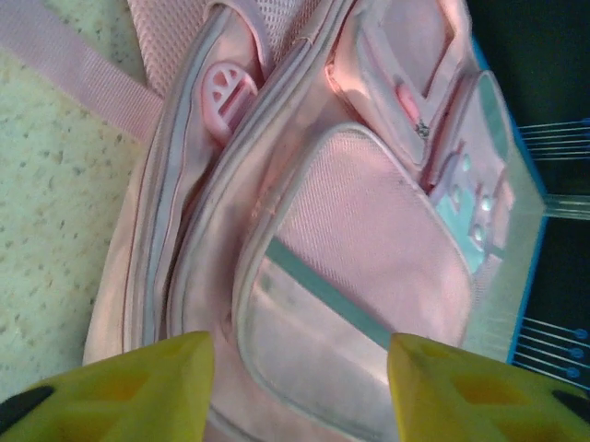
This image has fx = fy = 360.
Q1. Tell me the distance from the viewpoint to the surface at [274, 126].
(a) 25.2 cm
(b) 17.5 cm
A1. b

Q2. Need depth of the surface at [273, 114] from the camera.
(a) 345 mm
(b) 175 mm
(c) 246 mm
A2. b

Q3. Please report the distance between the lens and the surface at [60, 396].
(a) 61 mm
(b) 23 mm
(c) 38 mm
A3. a

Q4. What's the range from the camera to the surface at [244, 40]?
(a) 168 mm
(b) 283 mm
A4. a

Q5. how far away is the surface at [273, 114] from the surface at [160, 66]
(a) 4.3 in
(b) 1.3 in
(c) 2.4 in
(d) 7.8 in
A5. c

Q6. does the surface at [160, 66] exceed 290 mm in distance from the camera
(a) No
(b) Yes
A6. a

